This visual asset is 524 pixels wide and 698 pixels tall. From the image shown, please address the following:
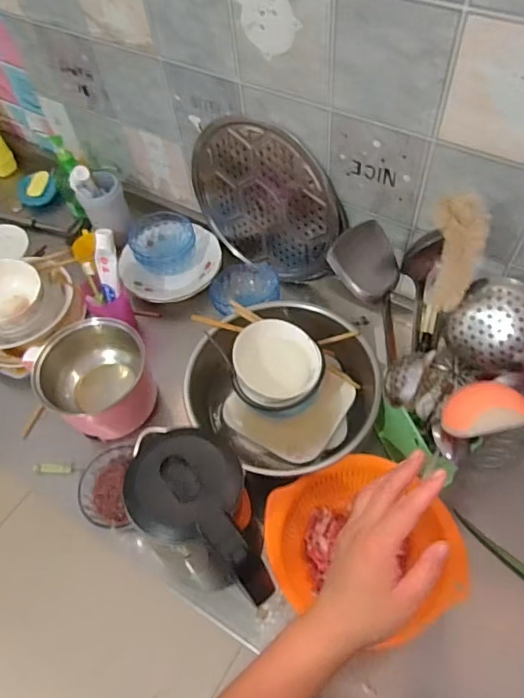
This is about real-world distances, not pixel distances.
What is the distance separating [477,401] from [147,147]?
0.843 meters

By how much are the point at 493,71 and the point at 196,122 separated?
1.640ft

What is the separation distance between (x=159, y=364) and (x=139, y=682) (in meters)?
1.206

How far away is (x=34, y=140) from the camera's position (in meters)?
1.235

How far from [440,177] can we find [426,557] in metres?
0.510

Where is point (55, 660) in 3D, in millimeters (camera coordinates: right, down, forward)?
(-665, 1007, 1603)

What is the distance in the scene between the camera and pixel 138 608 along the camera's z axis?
164.5 centimetres

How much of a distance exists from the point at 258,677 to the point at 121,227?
89.2cm

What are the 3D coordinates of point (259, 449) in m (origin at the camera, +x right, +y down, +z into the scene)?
(-0.003, 0.157, 0.772)

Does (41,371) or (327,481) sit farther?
(41,371)

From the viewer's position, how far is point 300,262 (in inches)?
37.65

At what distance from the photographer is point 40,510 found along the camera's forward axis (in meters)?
1.644

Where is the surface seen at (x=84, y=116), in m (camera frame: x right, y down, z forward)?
(-0.370, -0.484, 1.073)

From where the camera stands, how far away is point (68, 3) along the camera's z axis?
876 millimetres

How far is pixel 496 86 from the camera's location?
22.07 inches

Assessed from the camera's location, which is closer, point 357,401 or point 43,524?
point 357,401

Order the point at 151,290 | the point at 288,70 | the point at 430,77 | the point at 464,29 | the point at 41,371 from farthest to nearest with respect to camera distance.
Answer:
1. the point at 151,290
2. the point at 41,371
3. the point at 288,70
4. the point at 430,77
5. the point at 464,29

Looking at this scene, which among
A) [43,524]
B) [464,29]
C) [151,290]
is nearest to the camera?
[464,29]

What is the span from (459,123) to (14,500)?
1620mm

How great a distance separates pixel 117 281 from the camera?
923 millimetres

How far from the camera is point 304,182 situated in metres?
0.823

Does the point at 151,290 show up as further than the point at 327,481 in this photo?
Yes

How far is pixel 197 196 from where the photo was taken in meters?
1.004
